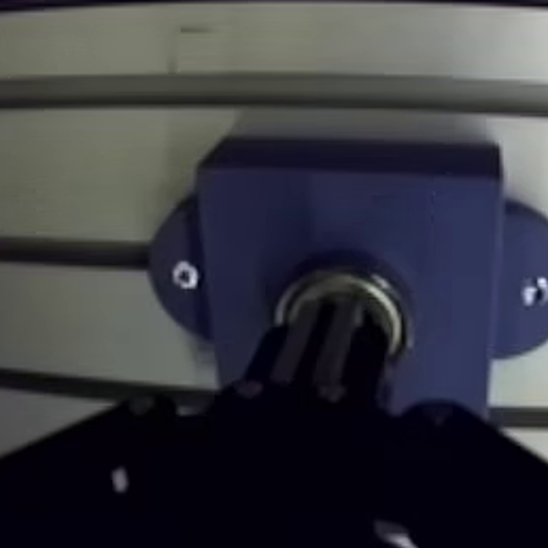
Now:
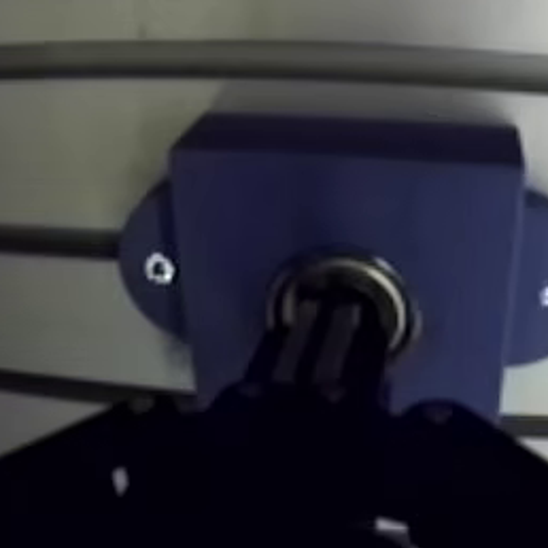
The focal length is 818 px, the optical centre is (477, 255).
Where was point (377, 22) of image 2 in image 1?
[377, 56]
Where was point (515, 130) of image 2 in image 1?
[496, 148]
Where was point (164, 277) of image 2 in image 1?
[190, 283]
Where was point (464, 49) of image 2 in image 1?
[454, 78]
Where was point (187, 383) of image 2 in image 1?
[212, 383]
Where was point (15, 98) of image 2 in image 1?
[55, 125]
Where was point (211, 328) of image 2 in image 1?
[234, 326]
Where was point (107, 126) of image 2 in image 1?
[139, 149]
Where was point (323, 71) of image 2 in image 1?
[331, 99]
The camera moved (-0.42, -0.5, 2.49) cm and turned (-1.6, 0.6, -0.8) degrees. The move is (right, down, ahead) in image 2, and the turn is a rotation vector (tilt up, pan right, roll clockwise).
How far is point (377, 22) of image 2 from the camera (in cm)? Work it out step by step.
Match in image 1: (377, 56)
Lens distortion: too large to triangulate
Depth ≈ 17.4 cm
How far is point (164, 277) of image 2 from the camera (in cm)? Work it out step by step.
Match in image 1: (190, 283)
Lens distortion: too large to triangulate
Depth ≈ 19.2 cm
